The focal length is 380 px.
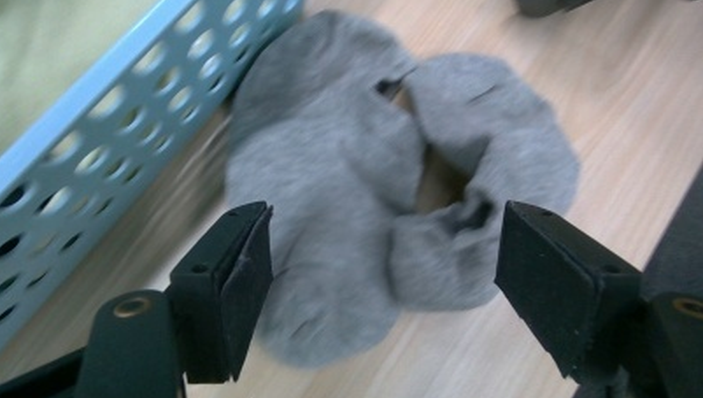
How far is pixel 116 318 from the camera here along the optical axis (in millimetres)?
61

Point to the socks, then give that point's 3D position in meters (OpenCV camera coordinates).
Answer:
(388,181), at (0.015, -0.007, 0.155)

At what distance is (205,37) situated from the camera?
4.53 inches

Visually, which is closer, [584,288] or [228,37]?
[584,288]

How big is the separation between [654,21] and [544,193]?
14.3cm

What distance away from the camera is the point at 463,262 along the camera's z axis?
0.148 metres

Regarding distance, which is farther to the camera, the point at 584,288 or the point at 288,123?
the point at 288,123

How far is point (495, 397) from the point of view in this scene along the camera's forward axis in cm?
17.1

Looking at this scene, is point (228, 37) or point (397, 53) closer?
point (228, 37)

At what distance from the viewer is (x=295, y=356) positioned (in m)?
0.152

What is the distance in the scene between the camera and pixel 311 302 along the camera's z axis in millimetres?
148

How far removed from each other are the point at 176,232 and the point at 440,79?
0.135 metres

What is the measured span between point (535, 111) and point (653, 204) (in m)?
0.087

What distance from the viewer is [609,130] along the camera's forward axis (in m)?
0.197

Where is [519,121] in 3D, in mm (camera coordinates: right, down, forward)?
(75, -34, 169)

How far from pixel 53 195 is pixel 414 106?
0.133m

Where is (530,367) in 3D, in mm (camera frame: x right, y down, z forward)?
(83, 78, 176)

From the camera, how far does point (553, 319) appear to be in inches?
3.10
